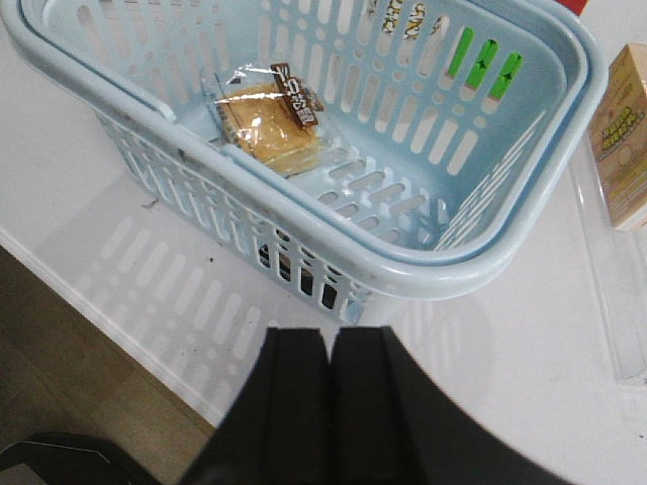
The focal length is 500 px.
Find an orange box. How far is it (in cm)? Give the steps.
Pixel: (619, 126)
Endpoints: (617, 57), (617, 228)
Span in pixels = 228 - 57 = 171 px
True span ~ 16.4 cm
Distance from the camera = focal length * true span / span in pixels = 500 * 16.4 / 171 = 48.0 cm
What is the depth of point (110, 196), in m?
0.432
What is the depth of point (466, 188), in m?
0.430
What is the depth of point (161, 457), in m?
1.042
